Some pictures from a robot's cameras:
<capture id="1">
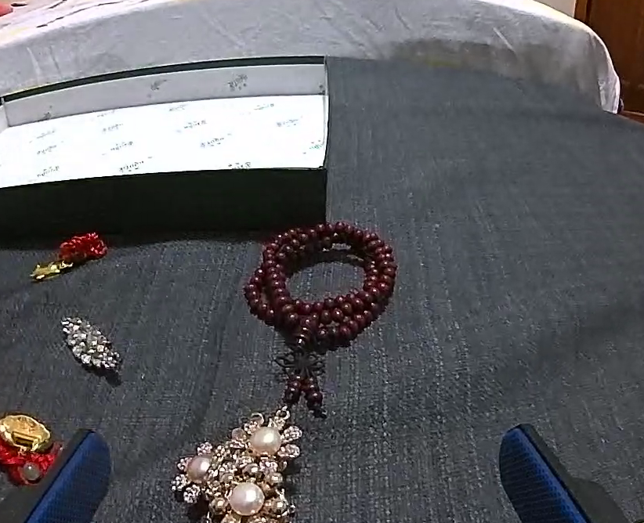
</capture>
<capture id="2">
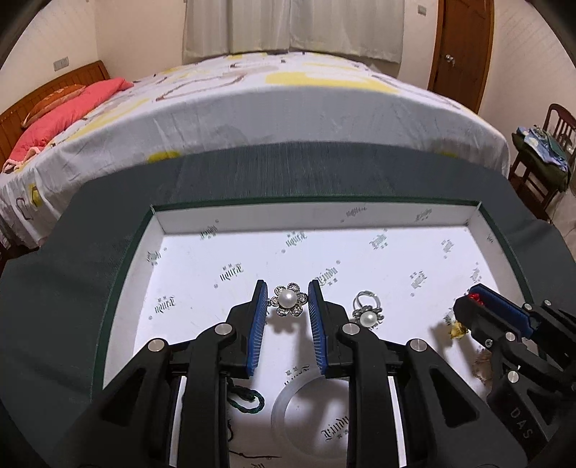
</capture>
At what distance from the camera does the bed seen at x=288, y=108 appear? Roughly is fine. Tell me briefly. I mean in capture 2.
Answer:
About 318 mm.
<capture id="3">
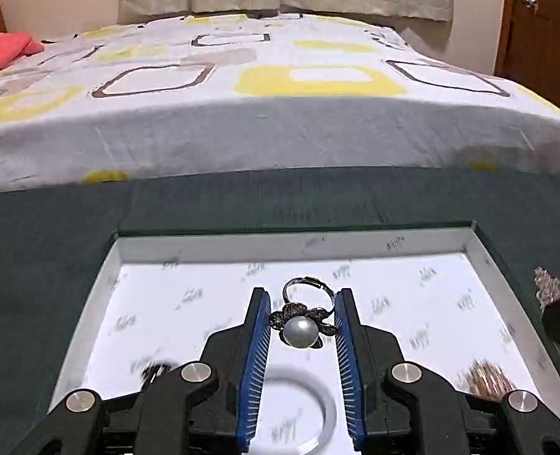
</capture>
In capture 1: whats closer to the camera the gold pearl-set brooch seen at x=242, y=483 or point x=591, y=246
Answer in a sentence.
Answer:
That's the gold pearl-set brooch seen at x=242, y=483.
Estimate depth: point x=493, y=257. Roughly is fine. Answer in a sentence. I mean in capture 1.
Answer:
I'd estimate 221 mm.
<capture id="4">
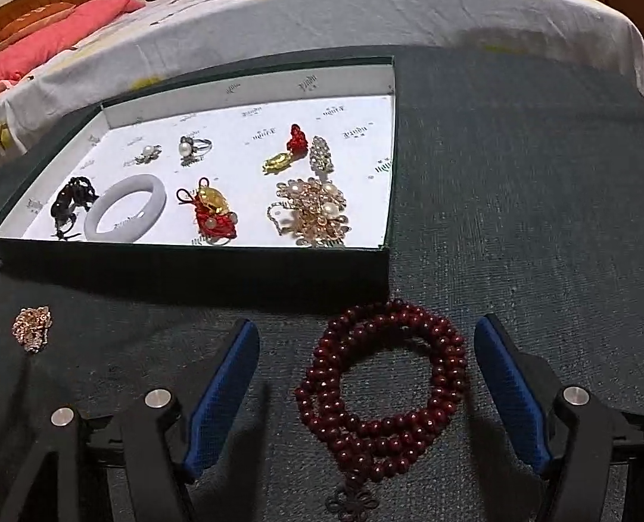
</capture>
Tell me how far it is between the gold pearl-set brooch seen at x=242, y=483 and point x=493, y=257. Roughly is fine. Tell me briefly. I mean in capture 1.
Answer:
Roughly 159 mm in a straight line.
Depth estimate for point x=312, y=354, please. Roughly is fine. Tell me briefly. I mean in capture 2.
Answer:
About 123 mm from the camera.
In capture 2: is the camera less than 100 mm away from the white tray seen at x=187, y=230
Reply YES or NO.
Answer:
NO
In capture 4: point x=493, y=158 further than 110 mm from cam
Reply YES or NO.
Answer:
YES
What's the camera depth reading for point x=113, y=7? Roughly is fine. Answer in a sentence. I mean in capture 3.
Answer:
The depth is 1566 mm.
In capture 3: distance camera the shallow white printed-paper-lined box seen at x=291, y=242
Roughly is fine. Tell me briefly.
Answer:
Roughly 322 mm.
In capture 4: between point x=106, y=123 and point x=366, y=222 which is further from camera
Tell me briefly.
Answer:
Probably point x=106, y=123.
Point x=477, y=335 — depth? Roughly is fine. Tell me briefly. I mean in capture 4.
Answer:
109 mm.
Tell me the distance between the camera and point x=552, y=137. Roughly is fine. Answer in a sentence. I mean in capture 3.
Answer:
I'd estimate 516 mm.
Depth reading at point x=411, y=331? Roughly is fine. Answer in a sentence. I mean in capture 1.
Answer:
The depth is 185 mm.
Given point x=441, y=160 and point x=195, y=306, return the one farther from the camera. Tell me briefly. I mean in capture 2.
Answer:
Looks like point x=441, y=160.
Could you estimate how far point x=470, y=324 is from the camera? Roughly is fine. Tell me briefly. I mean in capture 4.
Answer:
Approximately 142 mm.
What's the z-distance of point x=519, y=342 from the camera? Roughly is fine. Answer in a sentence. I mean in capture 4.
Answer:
I'd estimate 131 mm.
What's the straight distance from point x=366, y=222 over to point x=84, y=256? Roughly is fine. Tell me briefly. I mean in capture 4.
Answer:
Around 159 mm, point to point.
